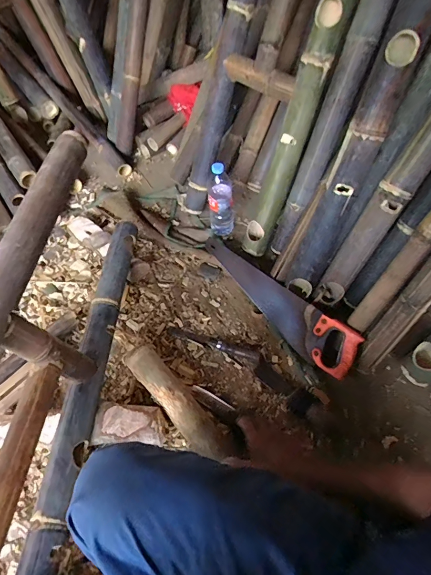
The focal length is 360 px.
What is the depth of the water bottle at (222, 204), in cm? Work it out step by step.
Edges: (218, 161), (223, 239)
True size across the view ≈ 22.7 cm
Size in the image = √((223 - 218)² + (239 - 161)²) = 78 px
Depth = focal length · true size / size in the image = 360 · 22.7 / 78 = 104.8 cm
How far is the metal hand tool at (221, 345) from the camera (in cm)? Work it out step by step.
Edges: (168, 330), (262, 358)
True size across the view ≈ 24.0 cm
Size in the image = √((262 - 168)² + (358 - 330)²) = 98 px
Depth = focal length · true size / size in the image = 360 · 24.0 / 98 = 88.2 cm
